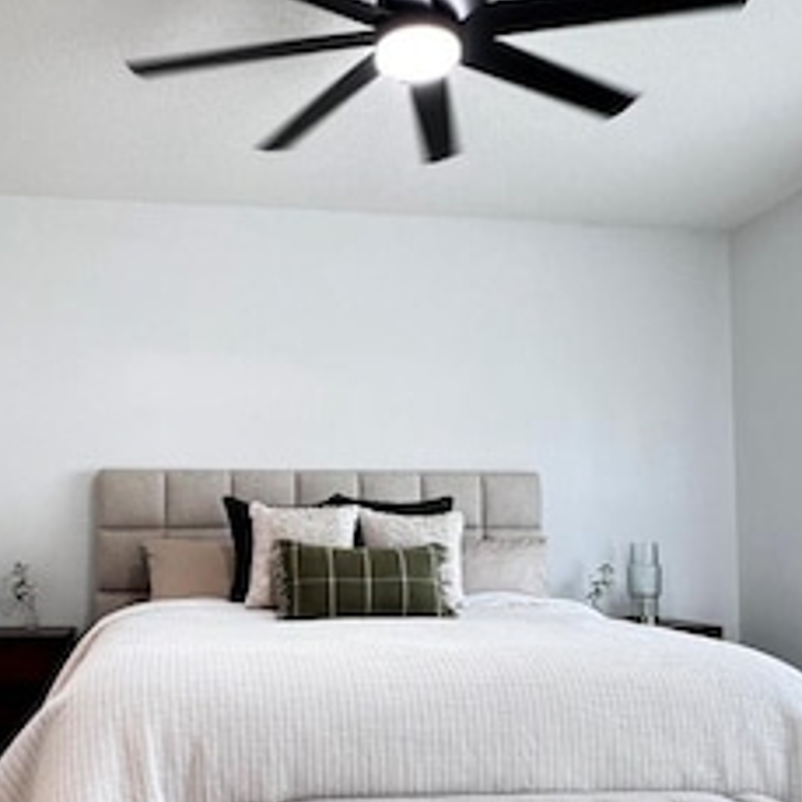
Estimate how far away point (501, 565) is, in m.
4.08
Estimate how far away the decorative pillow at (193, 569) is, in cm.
394.8
